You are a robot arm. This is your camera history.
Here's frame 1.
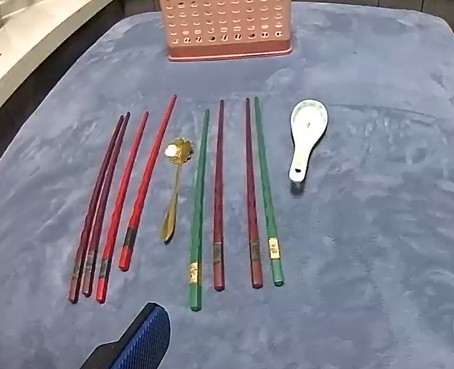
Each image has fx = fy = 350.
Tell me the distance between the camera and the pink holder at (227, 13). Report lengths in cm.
Depth: 44.8 centimetres.

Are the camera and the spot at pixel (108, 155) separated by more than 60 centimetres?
Nope

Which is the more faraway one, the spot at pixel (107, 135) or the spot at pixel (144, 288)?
The spot at pixel (107, 135), I'd say.

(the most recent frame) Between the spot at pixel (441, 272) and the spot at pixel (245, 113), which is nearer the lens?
The spot at pixel (441, 272).

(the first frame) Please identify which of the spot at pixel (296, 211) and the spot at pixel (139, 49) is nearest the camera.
The closer one is the spot at pixel (296, 211).

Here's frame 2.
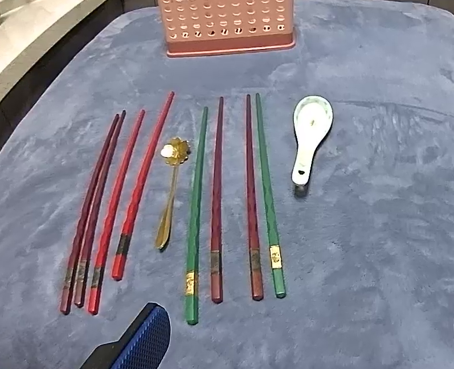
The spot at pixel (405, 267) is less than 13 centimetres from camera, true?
Nope

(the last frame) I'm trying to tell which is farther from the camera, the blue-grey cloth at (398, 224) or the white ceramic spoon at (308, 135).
The farther one is the white ceramic spoon.

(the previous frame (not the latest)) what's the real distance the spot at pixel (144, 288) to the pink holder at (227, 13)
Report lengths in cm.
Roughly 36.4 centimetres.

